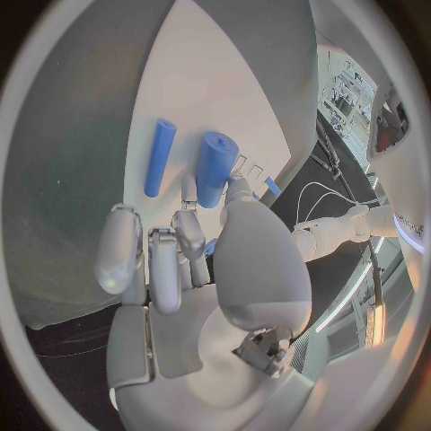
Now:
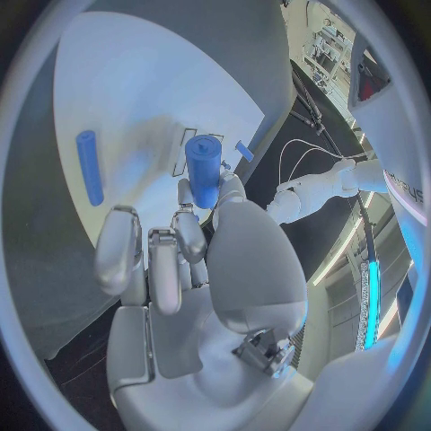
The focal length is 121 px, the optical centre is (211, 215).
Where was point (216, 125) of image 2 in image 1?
[258, 157]
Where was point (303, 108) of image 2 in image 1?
[323, 152]
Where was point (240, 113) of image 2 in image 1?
[275, 150]
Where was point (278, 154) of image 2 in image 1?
[297, 195]
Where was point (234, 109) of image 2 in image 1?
[273, 146]
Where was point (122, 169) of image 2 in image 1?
[181, 169]
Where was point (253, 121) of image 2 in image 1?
[283, 160]
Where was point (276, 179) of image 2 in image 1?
[294, 218]
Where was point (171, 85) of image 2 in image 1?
[238, 111]
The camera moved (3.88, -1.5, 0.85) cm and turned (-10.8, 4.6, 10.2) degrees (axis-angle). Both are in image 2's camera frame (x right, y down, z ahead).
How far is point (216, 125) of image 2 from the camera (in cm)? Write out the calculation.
Same point in image 1: (258, 157)
Lens distortion: too large to triangulate
Estimated depth ≈ 16.5 cm
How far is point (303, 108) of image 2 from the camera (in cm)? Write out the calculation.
Same point in image 1: (323, 152)
Lens distortion: too large to triangulate
Estimated depth ≈ 47.3 cm
